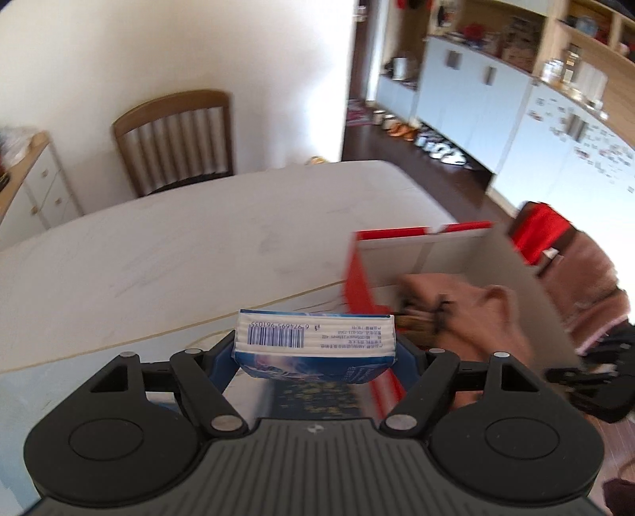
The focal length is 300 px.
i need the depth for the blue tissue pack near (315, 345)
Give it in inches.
4.6
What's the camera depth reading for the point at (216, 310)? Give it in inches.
14.3
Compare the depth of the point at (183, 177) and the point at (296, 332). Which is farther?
point at (183, 177)
